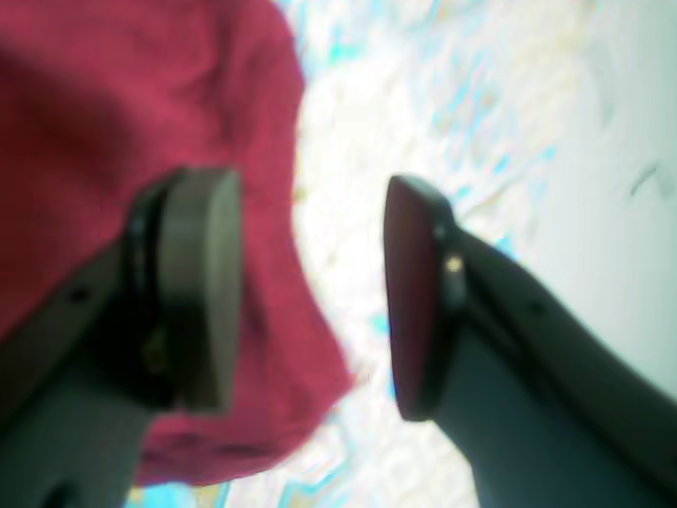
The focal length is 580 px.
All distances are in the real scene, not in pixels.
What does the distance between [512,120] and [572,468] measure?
1.046 ft

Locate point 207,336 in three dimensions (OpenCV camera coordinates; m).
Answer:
(-0.020, 0.013, 0.087)

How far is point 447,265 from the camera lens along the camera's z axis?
87mm

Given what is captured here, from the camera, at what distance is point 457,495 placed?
1.063 feet

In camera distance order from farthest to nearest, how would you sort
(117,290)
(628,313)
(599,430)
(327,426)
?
(628,313), (327,426), (117,290), (599,430)

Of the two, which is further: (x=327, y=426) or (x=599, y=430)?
(x=327, y=426)

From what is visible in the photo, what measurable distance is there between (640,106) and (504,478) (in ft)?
1.50

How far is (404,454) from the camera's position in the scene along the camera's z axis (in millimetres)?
299

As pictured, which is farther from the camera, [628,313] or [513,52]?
[628,313]

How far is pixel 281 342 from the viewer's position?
0.24 metres

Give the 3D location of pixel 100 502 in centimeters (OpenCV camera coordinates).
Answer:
(-3.4, 3.6, 8.1)

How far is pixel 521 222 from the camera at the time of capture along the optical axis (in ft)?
1.19

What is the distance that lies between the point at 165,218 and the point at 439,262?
41 millimetres

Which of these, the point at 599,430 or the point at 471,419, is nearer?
the point at 599,430

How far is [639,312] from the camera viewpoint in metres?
0.46

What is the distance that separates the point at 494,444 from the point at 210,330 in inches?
1.73

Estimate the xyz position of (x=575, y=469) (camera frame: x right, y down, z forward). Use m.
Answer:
(0.025, 0.023, 0.064)

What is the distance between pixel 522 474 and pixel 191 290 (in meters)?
0.05

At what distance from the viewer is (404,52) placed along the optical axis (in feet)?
0.98

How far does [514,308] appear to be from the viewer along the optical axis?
79 millimetres

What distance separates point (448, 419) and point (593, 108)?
38.0cm

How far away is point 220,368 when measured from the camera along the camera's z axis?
96 millimetres

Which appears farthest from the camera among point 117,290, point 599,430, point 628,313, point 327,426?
point 628,313
